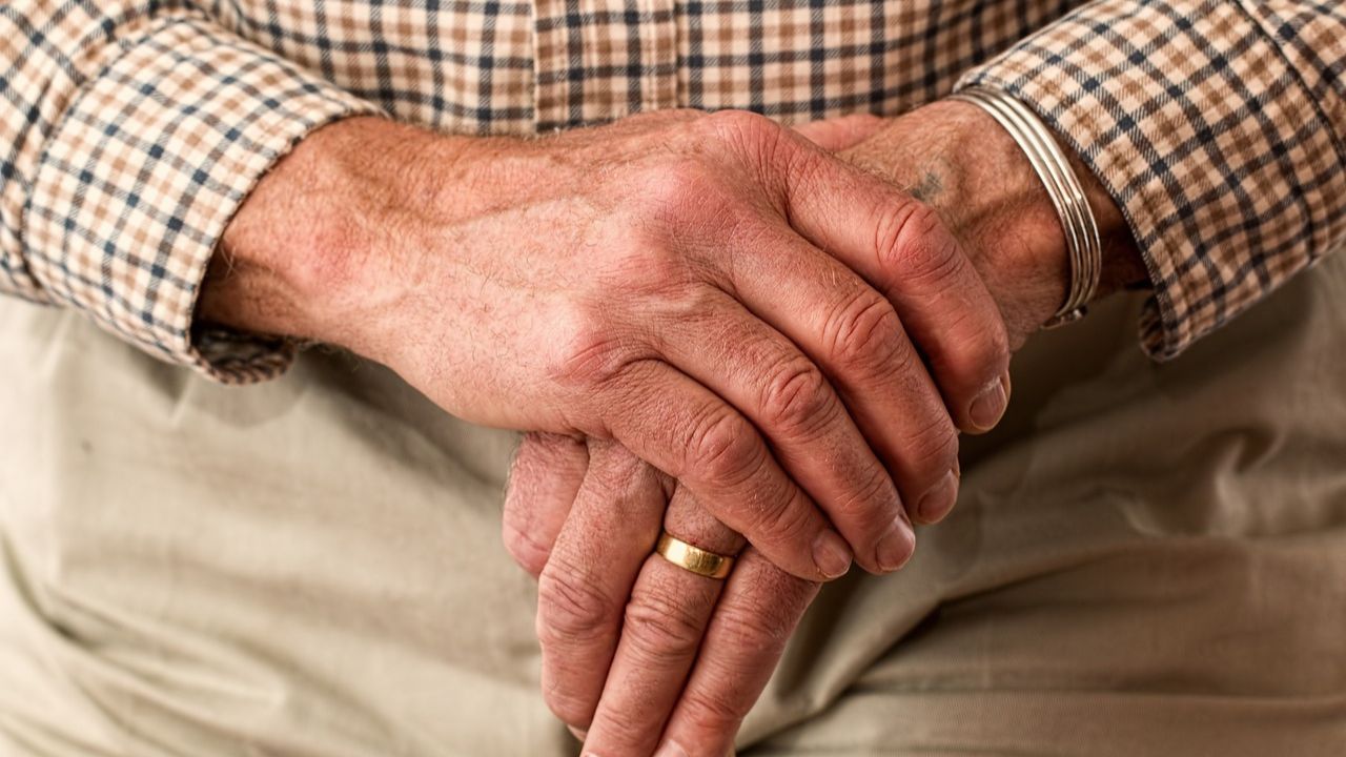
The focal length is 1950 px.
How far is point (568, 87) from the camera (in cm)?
57.9
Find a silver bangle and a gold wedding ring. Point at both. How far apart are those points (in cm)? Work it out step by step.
Silver bangle: pixel (1056, 191), depth ≈ 54.1 cm
Gold wedding ring: pixel (693, 558), depth ≈ 52.5 cm
Offset across the image ≈ 14.2 cm
Depth offset = 54.1 - 52.5 = 1.6 cm
Distance = sqrt(offset across the image^2 + depth offset^2) = sqrt(14.2^2 + 1.6^2) = 14.3 cm
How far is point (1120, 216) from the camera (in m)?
0.550
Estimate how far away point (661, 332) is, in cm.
50.4
